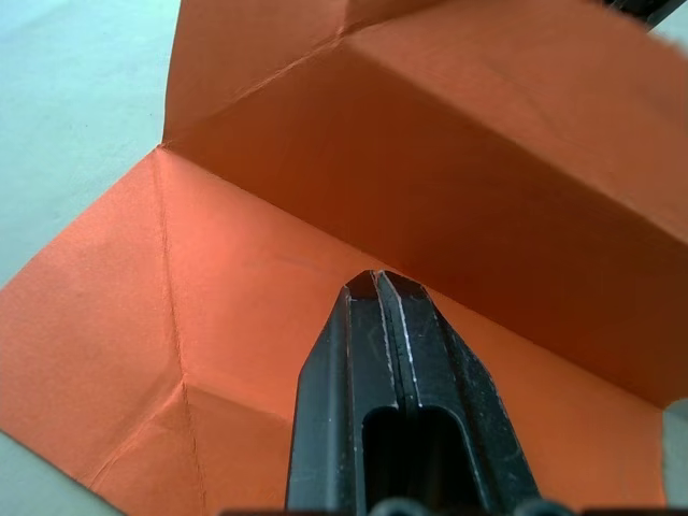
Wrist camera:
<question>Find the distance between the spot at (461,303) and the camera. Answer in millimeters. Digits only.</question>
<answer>106</answer>
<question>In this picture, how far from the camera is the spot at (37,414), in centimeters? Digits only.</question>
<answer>9.4</answer>
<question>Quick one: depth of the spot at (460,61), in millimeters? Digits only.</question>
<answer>77</answer>
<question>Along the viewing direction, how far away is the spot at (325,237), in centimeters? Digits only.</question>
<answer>10.9</answer>
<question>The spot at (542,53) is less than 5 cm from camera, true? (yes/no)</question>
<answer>no</answer>
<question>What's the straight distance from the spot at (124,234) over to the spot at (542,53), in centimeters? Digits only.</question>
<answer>10.0</answer>
